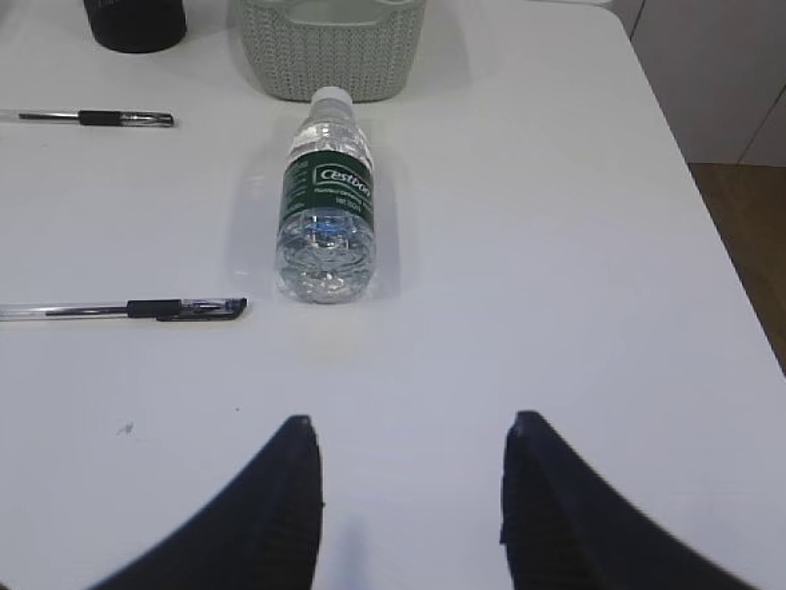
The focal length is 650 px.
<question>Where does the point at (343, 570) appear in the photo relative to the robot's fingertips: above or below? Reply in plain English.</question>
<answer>In the photo, the point at (343, 570) is below the robot's fingertips.</answer>
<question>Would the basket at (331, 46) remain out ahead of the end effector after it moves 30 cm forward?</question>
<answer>Yes</answer>
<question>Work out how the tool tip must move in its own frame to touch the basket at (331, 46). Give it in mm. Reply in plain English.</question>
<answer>In the end effector's own frame, reaching the basket at (331, 46) takes a move of 51 mm left, 39 mm up and 431 mm forward.</answer>
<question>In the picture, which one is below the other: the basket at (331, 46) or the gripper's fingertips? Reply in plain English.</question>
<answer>In the picture, the gripper's fingertips are below the basket at (331, 46).</answer>
